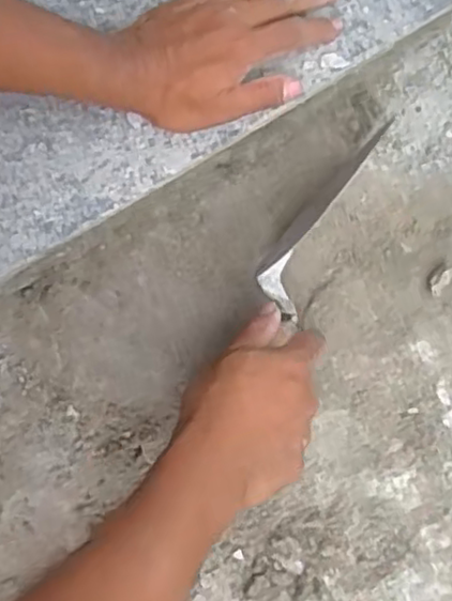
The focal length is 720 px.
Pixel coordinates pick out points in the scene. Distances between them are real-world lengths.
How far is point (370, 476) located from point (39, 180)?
0.315 metres

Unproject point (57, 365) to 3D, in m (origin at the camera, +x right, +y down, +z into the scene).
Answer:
(-0.126, 0.046, 0.564)

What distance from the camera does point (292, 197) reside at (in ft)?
1.889

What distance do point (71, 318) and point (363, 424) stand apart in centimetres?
23.7

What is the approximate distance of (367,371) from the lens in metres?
0.546

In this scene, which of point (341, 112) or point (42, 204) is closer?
point (42, 204)

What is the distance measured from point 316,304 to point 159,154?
0.568 ft

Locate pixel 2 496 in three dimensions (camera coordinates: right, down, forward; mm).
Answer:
(-159, 137, 553)

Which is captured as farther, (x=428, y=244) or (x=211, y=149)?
(x=428, y=244)

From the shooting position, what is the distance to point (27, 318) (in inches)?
22.43

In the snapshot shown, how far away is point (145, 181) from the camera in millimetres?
483

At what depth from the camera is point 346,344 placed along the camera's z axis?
549 millimetres

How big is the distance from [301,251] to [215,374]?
15.7cm

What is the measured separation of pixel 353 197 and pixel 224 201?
0.105 m

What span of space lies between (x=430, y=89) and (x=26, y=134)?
1.079 feet

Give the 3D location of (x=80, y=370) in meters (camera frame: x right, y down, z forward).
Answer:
(-0.108, 0.049, 0.561)

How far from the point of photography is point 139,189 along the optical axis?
483mm

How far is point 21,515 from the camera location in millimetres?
550

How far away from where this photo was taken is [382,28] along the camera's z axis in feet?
1.585

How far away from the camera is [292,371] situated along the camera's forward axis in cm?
45.7
